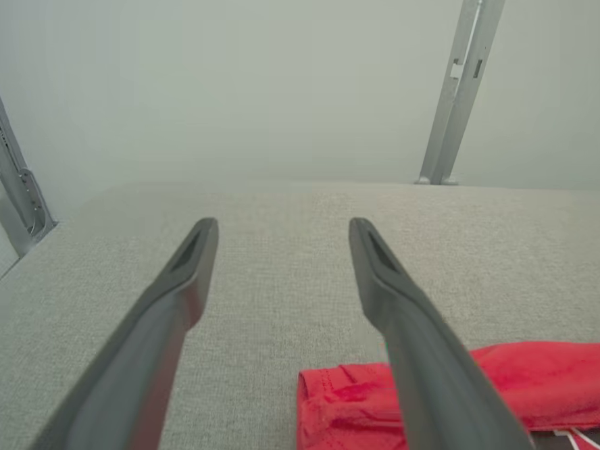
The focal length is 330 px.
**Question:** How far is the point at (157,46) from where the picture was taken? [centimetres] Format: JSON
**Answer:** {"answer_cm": 61.5}

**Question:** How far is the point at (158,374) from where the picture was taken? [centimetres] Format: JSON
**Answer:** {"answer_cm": 6.4}

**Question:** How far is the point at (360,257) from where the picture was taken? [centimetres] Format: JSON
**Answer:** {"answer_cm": 9.6}

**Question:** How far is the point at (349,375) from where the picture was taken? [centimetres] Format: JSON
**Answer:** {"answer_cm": 22.3}

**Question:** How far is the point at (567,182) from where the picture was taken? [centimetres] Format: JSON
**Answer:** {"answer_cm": 81.0}

